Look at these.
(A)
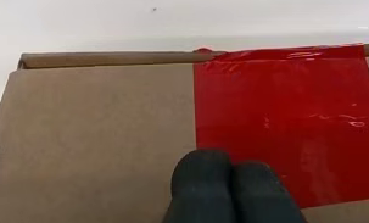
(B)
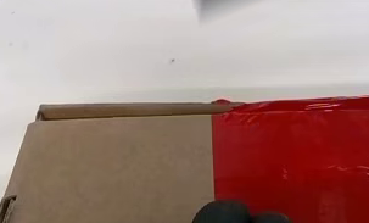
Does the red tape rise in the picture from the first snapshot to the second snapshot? no
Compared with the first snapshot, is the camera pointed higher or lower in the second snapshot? higher
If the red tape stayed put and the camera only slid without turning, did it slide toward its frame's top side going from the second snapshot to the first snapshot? no
